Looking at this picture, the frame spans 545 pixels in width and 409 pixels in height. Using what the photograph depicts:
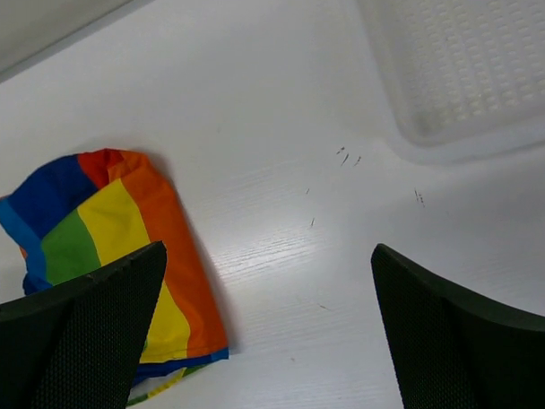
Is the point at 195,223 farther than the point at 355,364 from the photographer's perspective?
Yes

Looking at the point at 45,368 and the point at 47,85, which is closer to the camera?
the point at 45,368

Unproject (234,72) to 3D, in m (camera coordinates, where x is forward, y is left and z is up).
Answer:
(0.442, 0.048, 0.166)

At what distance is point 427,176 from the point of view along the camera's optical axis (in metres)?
0.37

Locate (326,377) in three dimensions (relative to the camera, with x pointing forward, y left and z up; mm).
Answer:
(391, -61, -194)

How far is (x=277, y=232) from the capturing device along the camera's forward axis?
0.42 metres

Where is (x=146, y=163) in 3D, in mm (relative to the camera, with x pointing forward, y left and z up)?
(443, 157, 51)

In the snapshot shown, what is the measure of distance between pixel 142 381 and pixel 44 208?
0.26m

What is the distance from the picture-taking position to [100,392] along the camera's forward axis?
99 mm

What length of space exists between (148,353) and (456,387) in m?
0.40

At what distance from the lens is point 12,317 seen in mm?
73

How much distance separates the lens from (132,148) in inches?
18.96

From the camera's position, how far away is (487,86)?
35.4 centimetres

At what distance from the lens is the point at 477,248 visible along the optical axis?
0.35 meters

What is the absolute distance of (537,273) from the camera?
33.5 cm

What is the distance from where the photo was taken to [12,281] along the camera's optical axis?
535 mm

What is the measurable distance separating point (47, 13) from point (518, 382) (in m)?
0.64

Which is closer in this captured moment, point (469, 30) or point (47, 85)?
point (469, 30)

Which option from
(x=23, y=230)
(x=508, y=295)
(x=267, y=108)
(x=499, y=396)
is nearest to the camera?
(x=499, y=396)

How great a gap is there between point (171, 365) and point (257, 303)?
0.382 feet

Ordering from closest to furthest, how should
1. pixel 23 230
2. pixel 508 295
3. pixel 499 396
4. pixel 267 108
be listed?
1. pixel 499 396
2. pixel 508 295
3. pixel 267 108
4. pixel 23 230

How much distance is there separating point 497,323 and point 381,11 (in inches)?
16.15

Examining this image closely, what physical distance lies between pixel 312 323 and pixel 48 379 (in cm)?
34.9
